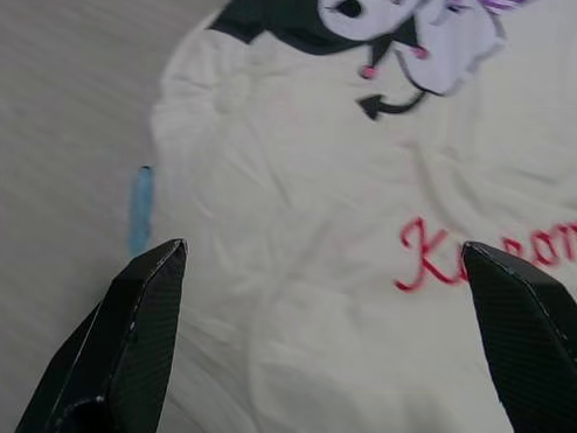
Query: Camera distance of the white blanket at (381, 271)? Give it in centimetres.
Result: 23.6
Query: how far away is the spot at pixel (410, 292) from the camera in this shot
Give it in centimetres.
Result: 23.5
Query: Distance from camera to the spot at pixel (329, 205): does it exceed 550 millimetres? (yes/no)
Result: No.
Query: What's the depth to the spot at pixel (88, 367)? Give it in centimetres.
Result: 7.0
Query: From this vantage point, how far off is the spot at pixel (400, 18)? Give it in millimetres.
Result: 277
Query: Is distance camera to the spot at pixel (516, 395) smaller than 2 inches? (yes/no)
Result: No.
